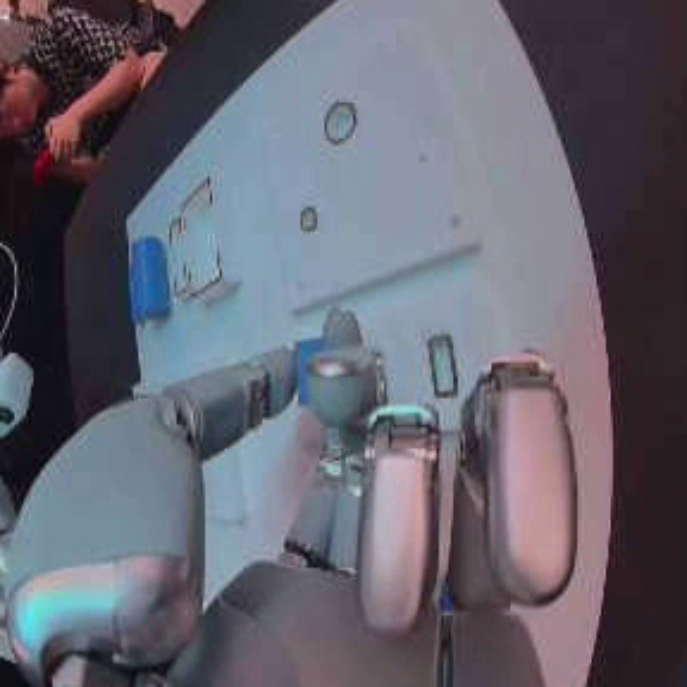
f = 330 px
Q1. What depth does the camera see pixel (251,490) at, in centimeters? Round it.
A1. Around 22 cm

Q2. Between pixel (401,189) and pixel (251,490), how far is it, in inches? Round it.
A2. Around 7 in

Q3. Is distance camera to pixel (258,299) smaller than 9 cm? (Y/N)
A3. N

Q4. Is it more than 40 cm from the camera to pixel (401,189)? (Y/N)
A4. N

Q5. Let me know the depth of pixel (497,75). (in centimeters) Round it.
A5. Around 14 cm

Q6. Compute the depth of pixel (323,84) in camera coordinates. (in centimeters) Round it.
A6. Around 19 cm

